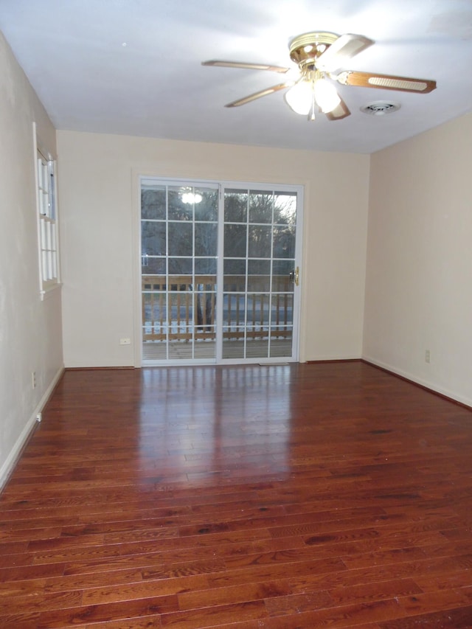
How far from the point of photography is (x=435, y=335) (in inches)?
162

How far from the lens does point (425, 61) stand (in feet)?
8.97

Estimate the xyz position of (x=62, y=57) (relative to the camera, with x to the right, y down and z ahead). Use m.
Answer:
(-1.11, -1.65, 2.79)

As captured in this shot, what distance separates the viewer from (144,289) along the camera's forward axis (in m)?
4.91

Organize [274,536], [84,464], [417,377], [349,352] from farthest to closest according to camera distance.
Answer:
[349,352] → [417,377] → [84,464] → [274,536]

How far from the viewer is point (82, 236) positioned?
461 centimetres

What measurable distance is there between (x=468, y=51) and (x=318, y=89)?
37.2 inches

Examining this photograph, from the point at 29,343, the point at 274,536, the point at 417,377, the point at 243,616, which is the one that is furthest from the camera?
the point at 417,377

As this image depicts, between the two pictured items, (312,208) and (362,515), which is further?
(312,208)

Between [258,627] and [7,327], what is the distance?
1994mm

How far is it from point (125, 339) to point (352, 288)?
2.79 metres

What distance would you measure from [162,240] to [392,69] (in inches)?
112

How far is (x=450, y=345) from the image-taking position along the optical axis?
12.8 ft

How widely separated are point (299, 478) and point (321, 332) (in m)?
3.00

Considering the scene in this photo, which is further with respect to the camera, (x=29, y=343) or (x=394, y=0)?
(x=29, y=343)

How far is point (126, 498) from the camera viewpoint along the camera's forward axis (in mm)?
2262

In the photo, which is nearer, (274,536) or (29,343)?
(274,536)

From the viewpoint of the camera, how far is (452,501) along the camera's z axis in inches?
90.1

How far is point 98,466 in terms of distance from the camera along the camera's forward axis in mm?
2600

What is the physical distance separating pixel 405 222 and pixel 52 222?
3566 mm

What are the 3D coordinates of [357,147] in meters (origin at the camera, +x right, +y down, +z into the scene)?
(1.36, -1.87, 4.87)

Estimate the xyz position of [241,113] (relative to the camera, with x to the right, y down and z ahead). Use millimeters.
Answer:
(48, -1731, 3750)

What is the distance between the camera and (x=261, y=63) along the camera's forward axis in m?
2.81
